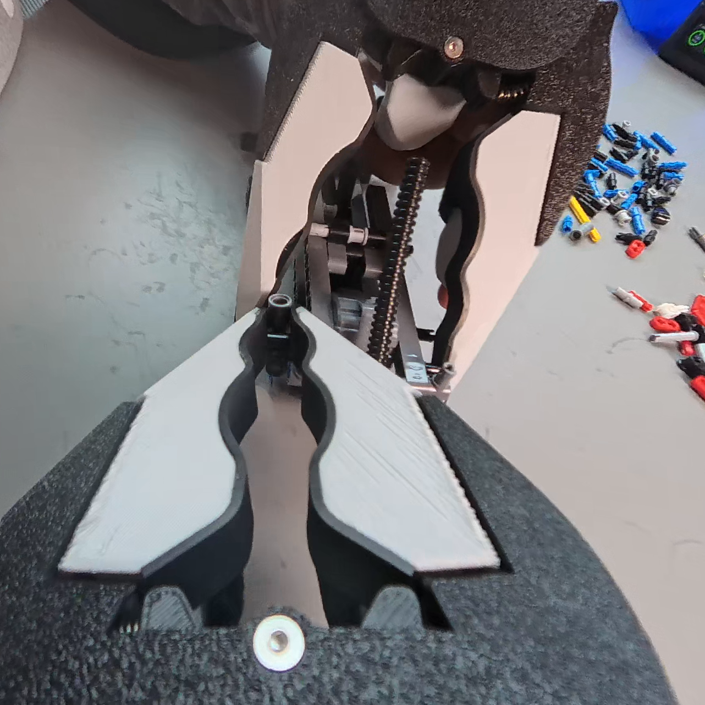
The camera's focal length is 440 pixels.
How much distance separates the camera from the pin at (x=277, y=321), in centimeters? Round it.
14 cm
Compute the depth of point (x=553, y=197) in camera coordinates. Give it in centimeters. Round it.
16 cm
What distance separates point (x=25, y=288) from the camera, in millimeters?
177 mm
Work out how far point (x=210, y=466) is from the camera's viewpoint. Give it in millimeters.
76 mm
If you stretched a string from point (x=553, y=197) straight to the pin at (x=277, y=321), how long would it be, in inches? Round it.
4 in
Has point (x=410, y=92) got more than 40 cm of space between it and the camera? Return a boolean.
False
